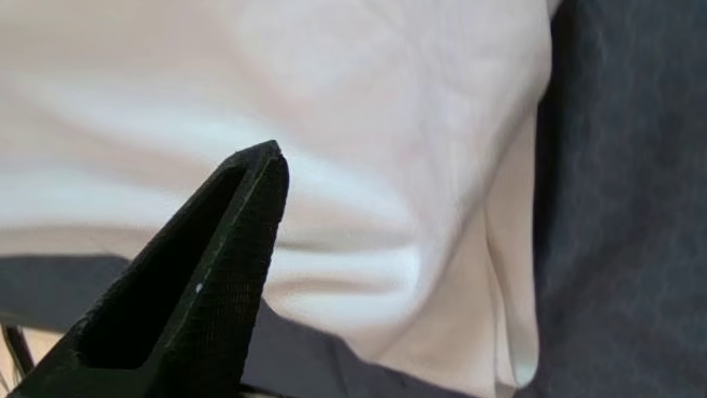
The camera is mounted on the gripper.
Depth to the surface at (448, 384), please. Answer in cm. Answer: It's 20.0 centimeters away.
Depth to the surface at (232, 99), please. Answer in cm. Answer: It's 20.2 centimeters away.
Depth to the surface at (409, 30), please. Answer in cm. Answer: It's 16.4 centimeters away.
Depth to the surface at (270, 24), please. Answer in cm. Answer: It's 18.1 centimeters away.
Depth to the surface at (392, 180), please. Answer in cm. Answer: It's 18.5 centimeters away.
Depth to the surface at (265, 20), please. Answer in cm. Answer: It's 18.2 centimeters away.
